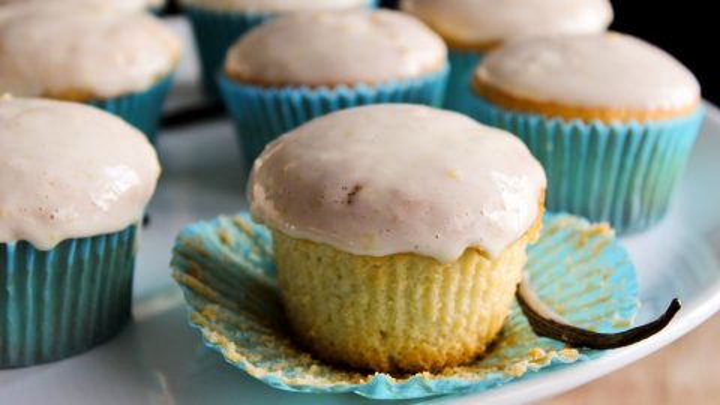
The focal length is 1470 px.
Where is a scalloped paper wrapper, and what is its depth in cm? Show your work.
Location: (276, 362)
Edge pixels: (191, 312), (636, 308)
Size in pixels = √((636 − 191)² + (312 − 308)²) = 445 px
Physical size ≈ 11.1 cm
Distance = focal length × physical size ÷ size in pixels = 1470 × 11.1 ÷ 445 = 36.7 cm
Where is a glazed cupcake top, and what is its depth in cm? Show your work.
Location: (398, 182)
Edge pixels: (251, 179), (542, 188)
Size in pixels = √((542 − 251)² + (188 − 179)²) = 291 px
Physical size ≈ 6.7 cm
Distance = focal length × physical size ÷ size in pixels = 1470 × 6.7 ÷ 291 = 33.8 cm
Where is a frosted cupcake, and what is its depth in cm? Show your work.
Location: (396, 234)
Edge pixels: (255, 219), (531, 240)
Size in pixels = √((531 − 255)² + (240 − 219)²) = 277 px
Physical size ≈ 6.4 cm
Distance = focal length × physical size ÷ size in pixels = 1470 × 6.4 ÷ 277 = 34.0 cm
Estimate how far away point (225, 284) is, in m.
0.374
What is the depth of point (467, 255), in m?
0.337
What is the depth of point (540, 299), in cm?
36.9
